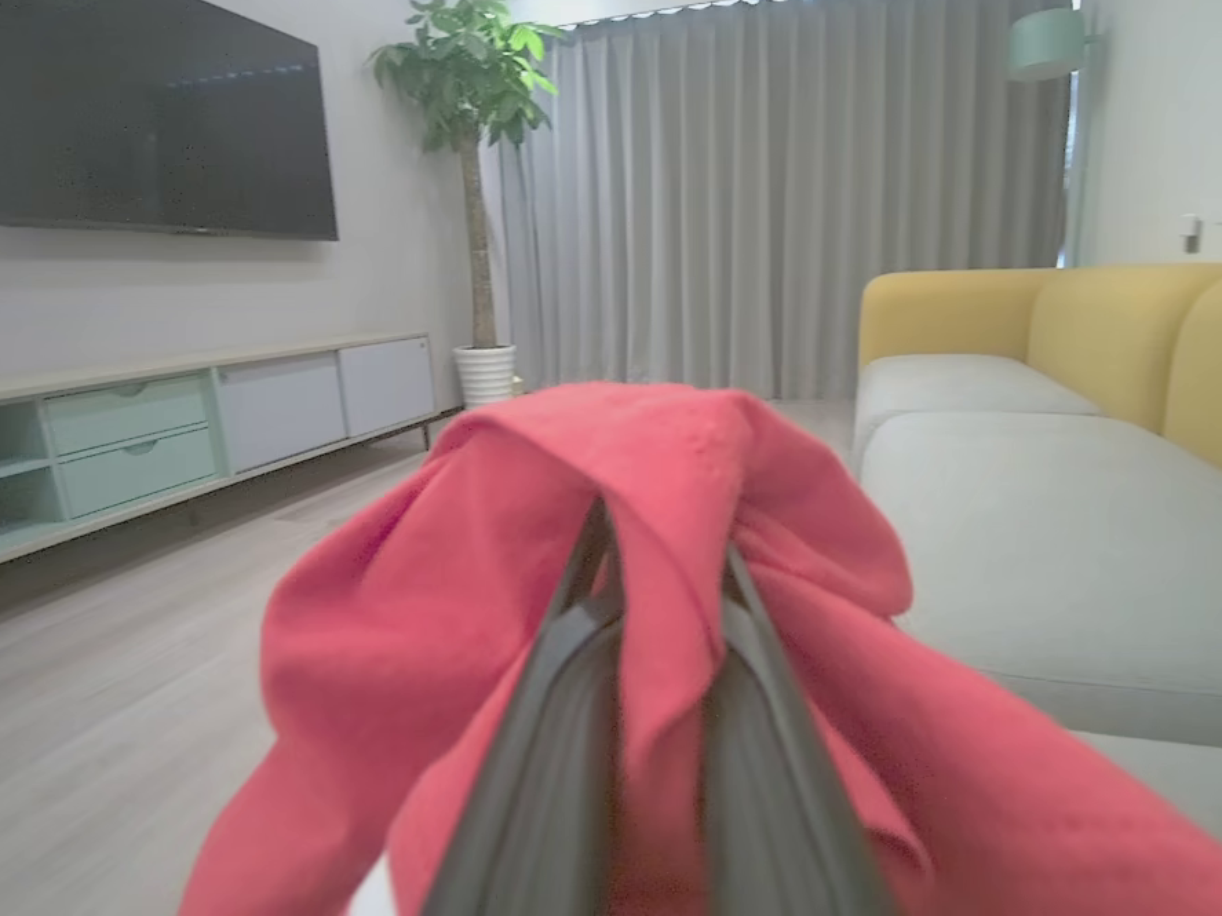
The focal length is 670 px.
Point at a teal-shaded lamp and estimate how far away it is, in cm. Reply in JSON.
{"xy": [1050, 39], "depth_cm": 264.1}
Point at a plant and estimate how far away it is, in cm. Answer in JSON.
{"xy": [462, 70], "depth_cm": 306.5}
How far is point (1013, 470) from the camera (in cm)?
101.4
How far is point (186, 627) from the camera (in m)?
1.405
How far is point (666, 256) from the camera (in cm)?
392.1
